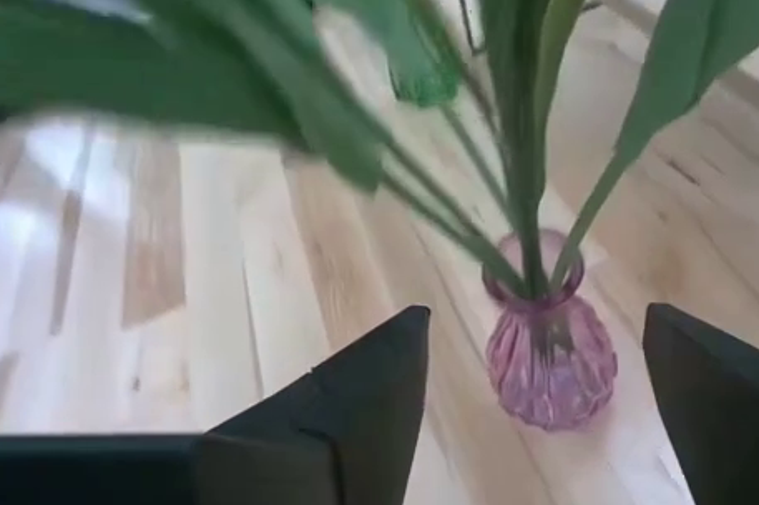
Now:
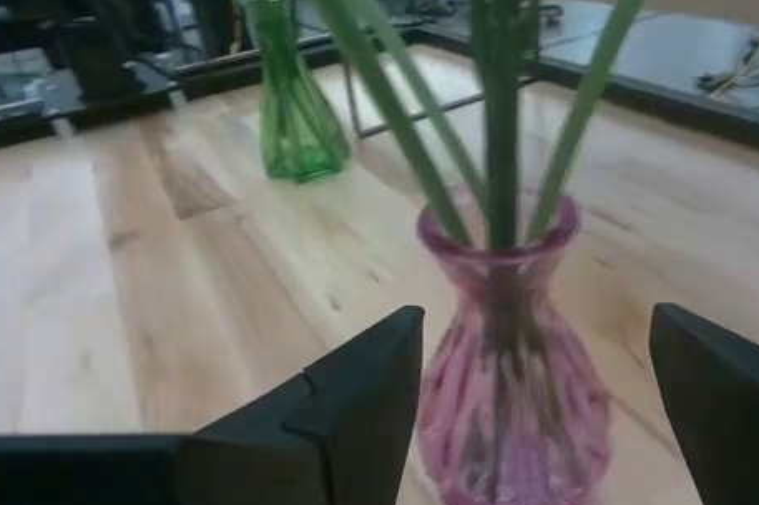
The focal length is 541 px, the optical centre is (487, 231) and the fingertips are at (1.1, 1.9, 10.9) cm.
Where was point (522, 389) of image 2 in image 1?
[548, 364]
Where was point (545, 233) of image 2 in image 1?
[561, 285]
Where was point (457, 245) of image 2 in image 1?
[504, 294]
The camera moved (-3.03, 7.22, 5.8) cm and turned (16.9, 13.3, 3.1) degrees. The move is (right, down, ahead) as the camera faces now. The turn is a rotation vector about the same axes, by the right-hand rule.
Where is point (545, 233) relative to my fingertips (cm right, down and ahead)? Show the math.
In image 1: (561, 285)
Lens distortion: small
Corrected for the turn = (561, 285) rotated by (-16.9, -13.3, -3.1) degrees = (442, 455)
Disparity in y = 455 - 233 = 222 px
Pixels from centre = 455 - 231 = 224 px
Depth = (focal length * move down - pixels from centre * move ahead) / disparity = (541 * 7.22 - 224 * 5.8) / 222 = (3906.02 - 1299.2) / 222 = 2606.82 / 222 = 11.7 cm
Right of the camera = (x - centre x) * depth / focal length = (545 - 487) * 11.7 / 541 = 1.3 cm
Down from the camera = (y - centre y) * depth / focal length = (233 - 231) * 11.7 / 541 = 0.0 cm
Offset = (right, down, depth) - fingertips = (1.3, 0.0, 11.7) - (1.1, 1.9, 10.9) = (0.2, -1.9, 0.8) cm
Would closing now pinch that exact spot? maybe
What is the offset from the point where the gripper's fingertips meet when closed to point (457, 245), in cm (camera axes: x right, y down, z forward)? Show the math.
In image 1: (504, 294)
Lens distortion: small
Corrected for the turn = (504, 294) rotated by (-16.9, -13.3, -3.1) degrees = (381, 473)
Disparity in y = 473 - 245 = 228 px
Pixels from centre = 473 - 231 = 242 px
Depth = (focal length * move down - pixels from centre * move ahead) / disparity = (541 * 7.22 - 242 * 5.8) / 228 = (3906.02 - 1403.6) / 228 = 2502.42 / 228 = 11.0 cm
Right of the camera = (x - centre x) * depth / focal length = (457 - 487) * 11.0 / 541 = -0.6 cm
Down from the camera = (y - centre y) * depth / focal length = (245 - 231) * 11.0 / 541 = 0.3 cm
Offset = (right, down, depth) - fingertips = (-0.6, 0.3, 11.0) - (1.1, 1.9, 10.9) = (-1.7, -1.6, 0.1) cm
Would closing now pinch that exact spot? maybe
